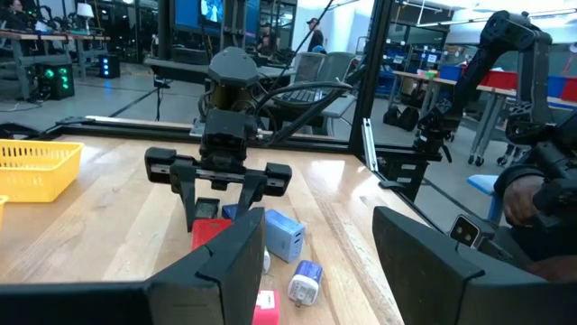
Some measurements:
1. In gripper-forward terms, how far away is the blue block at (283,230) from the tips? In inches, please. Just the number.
8.2
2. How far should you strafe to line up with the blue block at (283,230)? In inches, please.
left by 0.8
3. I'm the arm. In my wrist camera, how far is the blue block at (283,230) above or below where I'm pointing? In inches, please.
down by 5.5
